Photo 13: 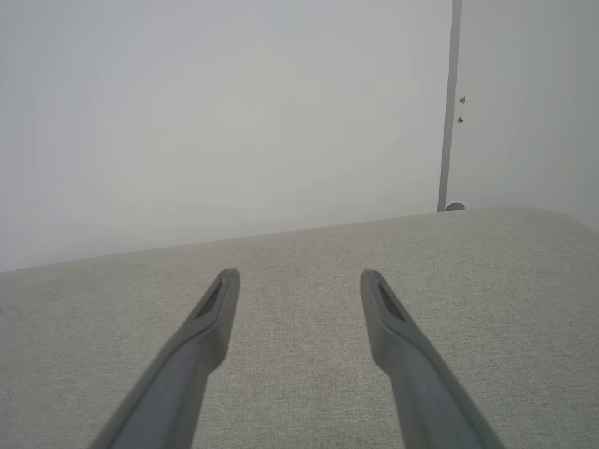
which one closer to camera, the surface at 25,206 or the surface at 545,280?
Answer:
Of the surface at 25,206 and the surface at 545,280, nearest the camera position is the surface at 545,280.
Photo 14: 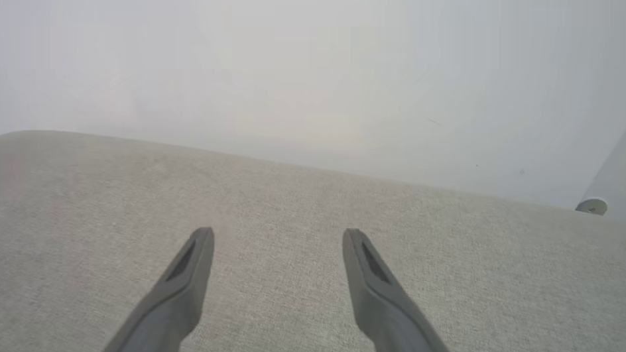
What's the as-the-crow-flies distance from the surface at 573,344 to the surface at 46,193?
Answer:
Going straight from the surface at 573,344 to the surface at 46,193 covers 19.8 in.
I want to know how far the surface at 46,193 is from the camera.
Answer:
The surface at 46,193 sits 13.4 in from the camera.
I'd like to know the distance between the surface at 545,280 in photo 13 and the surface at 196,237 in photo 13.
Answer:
The surface at 545,280 in photo 13 and the surface at 196,237 in photo 13 are 24.1 in apart.
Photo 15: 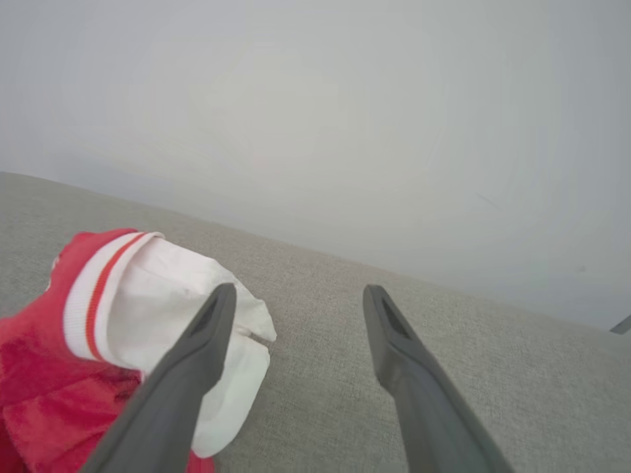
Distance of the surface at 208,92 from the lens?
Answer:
From where the picture was taken, the surface at 208,92 is about 15.7 in away.
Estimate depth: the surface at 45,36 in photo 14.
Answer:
The range from the camera to the surface at 45,36 in photo 14 is 23.5 in.
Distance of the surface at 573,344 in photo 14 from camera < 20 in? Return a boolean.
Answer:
True
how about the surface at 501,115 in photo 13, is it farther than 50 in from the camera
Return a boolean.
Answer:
False
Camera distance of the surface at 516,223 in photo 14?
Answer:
The camera is separated from the surface at 516,223 in photo 14 by 14.1 in.
